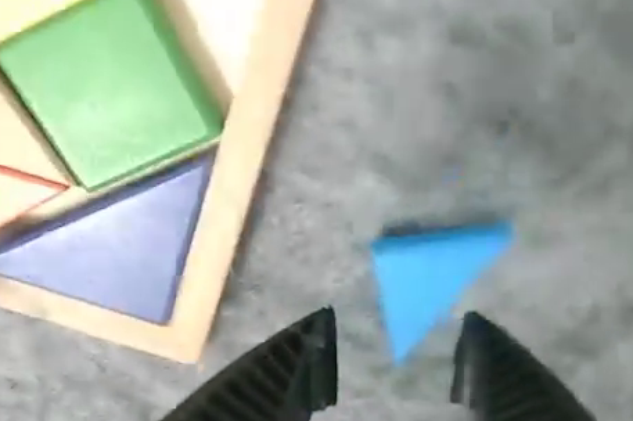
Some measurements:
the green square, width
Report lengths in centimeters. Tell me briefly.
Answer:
3.6 centimetres wide.
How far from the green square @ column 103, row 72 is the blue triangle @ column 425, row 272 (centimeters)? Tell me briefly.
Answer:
It comes to 8.5 centimetres.
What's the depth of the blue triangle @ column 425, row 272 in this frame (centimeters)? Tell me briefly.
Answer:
Its depth is about 15.4 centimetres.
